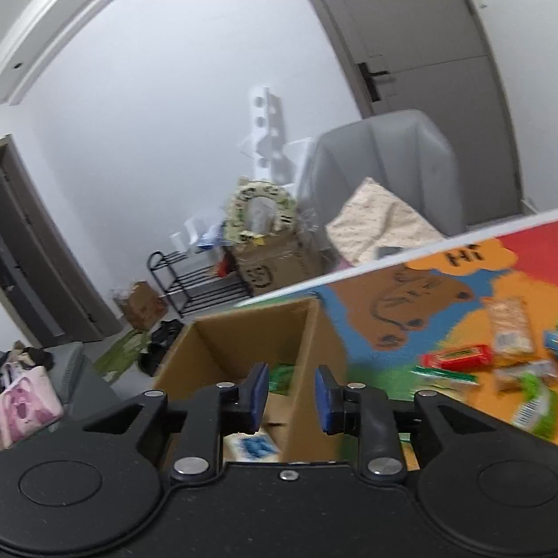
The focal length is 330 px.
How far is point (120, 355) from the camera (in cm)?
223.8
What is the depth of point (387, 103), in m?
1.500
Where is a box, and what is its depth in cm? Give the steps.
Location: (273, 264)
Endpoints: (240, 271), (309, 250)
Span in pixels = √((309 - 240)² + (271 - 250)²) = 72 px
True span ≈ 41.3 cm
Distance = focal length · true span / span in pixels = 330 · 41.3 / 72 = 189.3 cm
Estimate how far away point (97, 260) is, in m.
2.410
